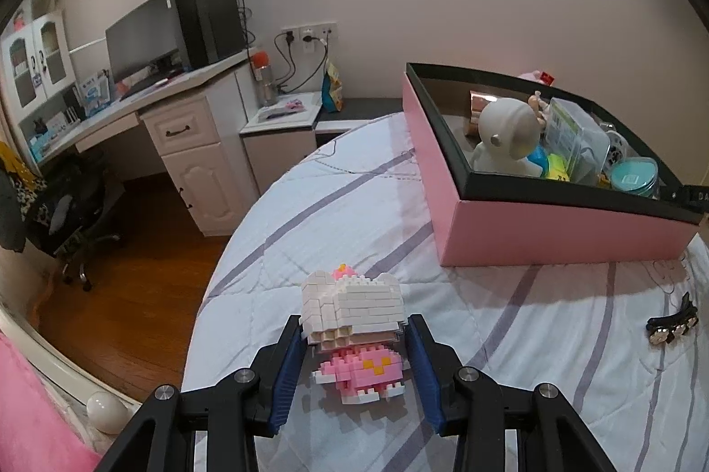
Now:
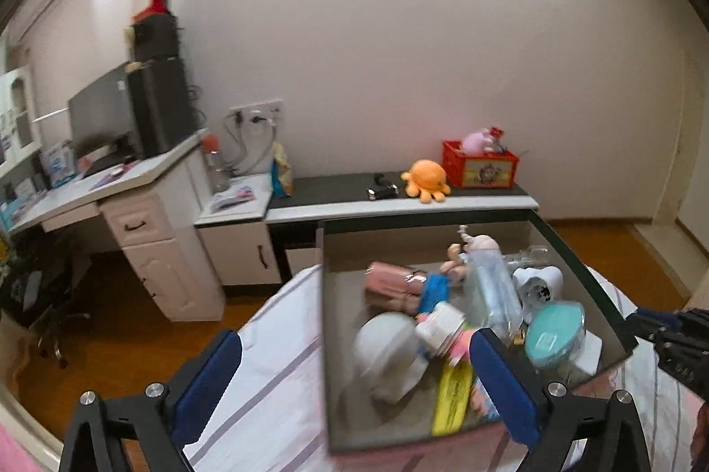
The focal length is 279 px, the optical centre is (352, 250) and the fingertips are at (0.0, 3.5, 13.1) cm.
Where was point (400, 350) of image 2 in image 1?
[526, 119]
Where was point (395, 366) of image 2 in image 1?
[520, 139]
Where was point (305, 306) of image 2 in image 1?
[390, 130]
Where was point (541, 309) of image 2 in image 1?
[619, 163]
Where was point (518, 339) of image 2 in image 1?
[604, 179]
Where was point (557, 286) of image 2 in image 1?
[628, 152]
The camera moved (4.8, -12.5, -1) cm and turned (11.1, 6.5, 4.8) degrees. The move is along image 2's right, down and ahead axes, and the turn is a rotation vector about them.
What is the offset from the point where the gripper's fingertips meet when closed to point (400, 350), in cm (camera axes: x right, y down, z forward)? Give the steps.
Same point in image 1: (526, 119)
Lens distortion: too large to triangulate
Depth ≈ 17.2 cm
Right of the camera ≈ 3.1 cm
Down from the camera ≈ 6.5 cm
Offset = (right, down, depth) - fingertips = (3.1, 6.5, 17.2) - (0.0, 3.5, 13.1) = (3.1, 3.0, 4.1) cm
Would the fingertips close on that exact spot? no
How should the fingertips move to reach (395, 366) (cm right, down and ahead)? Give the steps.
Same point in image 1: (520, 139)
Lens distortion: too large to triangulate
Depth ≈ 17.4 cm
Right of the camera ≈ 2.8 cm
Down from the camera ≈ 7.7 cm
Offset = (right, down, depth) - fingertips = (2.8, 7.7, 17.4) - (0.0, 3.5, 13.1) = (2.8, 4.2, 4.3) cm
Would the fingertips close on that exact spot? no
